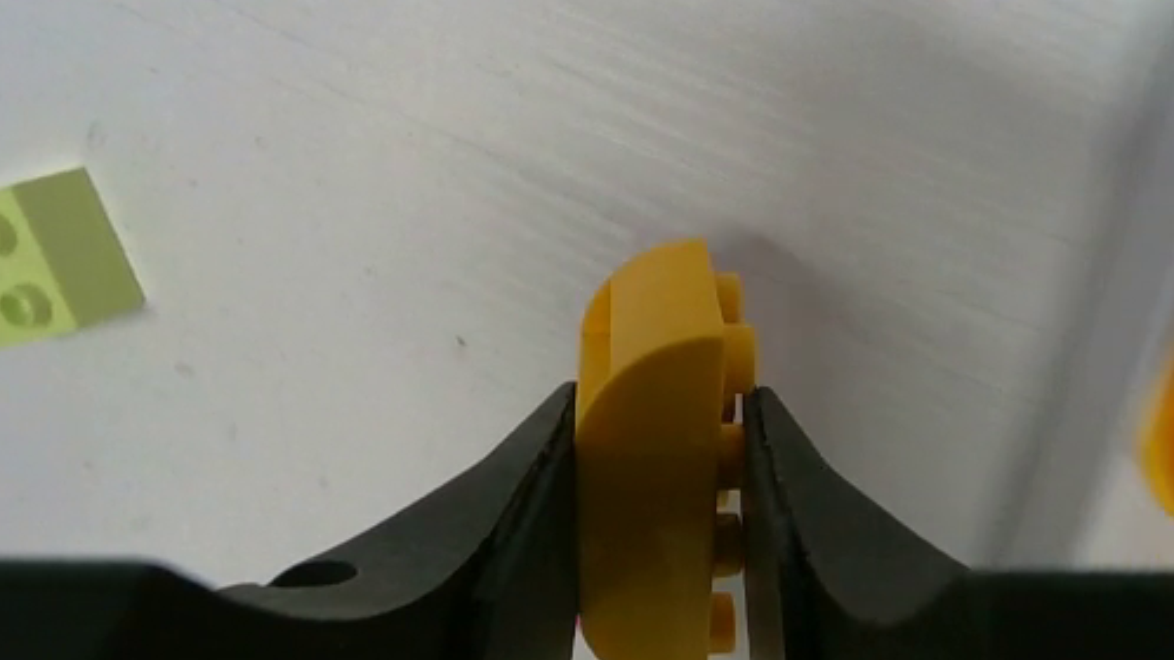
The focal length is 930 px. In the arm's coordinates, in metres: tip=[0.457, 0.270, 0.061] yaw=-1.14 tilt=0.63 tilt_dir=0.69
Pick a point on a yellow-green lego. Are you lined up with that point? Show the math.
Yellow-green lego: at (38, 260)
Spot straight below the gripper: (668, 406)
Gap right in the image ≈ -0.135 m
Gap up in the image ≈ 0.013 m
Image right, in the arm's axes = (cos(yaw), sin(yaw)) = (cos(-1.14), sin(-1.14)) = (0.418, -0.909)
Image up, in the arm's axes = (-sin(yaw), cos(yaw)) = (0.909, 0.418)
Move = gap right × image right + gap up × image up = -0.135 × (0.418, -0.909) + 0.013 × (0.909, 0.418) = (-0.045, 0.128) m
New position = tip + move = (0.457, 0.270) + (-0.045, 0.128) = (0.412, 0.398) m
Length of the move = √((-0.045)² + 0.128²) = 0.136 m
Lined up (within 0.02 m)? 0.136 ≥ 0.02, so no
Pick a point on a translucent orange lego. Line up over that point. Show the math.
Translucent orange lego: at (668, 347)
Spot straight below the gripper: (668, 406)
Gap right in the image ≈ 0.005 m
Gap up in the image ≈ 0.019 m
Image right, in the arm's axes = (cos(yaw), sin(yaw)) = (cos(-1.14), sin(-1.14)) = (0.418, -0.909)
Image up, in the arm's axes = (-sin(yaw), cos(yaw)) = (0.909, 0.418)
Move = gap right × image right + gap up × image up = 0.005 × (0.418, -0.909) + 0.019 × (0.909, 0.418) = (0.019, 0.003) m
New position = tip + move = (0.457, 0.270) + (0.019, 0.003) = (0.476, 0.273) m
Length of the move = √(0.019² + 0.003²) = 0.019 m
Lined up before the move (within 0.02 m)? 0.019 < 0.02, so yes
